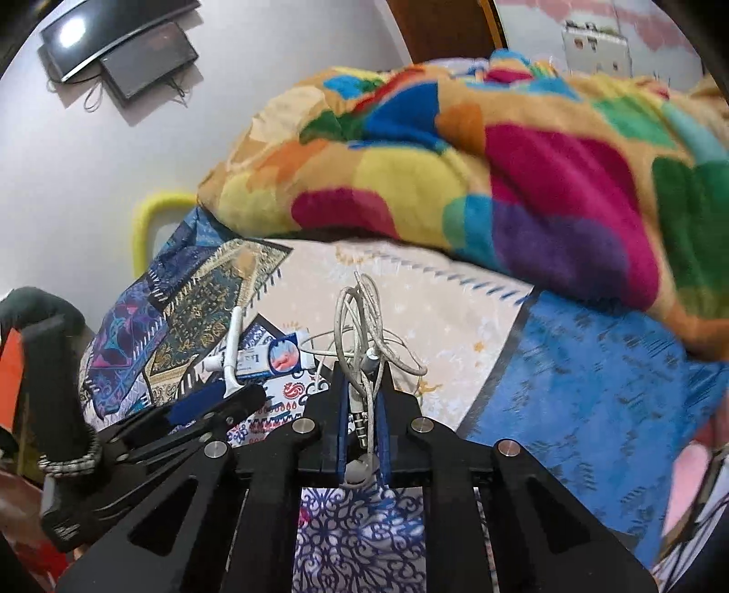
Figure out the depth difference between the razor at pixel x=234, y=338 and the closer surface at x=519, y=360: 3.3in
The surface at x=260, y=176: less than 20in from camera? Yep
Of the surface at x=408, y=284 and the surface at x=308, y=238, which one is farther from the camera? The surface at x=308, y=238
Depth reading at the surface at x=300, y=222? 13.0in
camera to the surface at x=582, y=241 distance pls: 5.9in
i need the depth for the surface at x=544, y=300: 6.0in
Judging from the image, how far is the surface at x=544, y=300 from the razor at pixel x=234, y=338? 9.3in
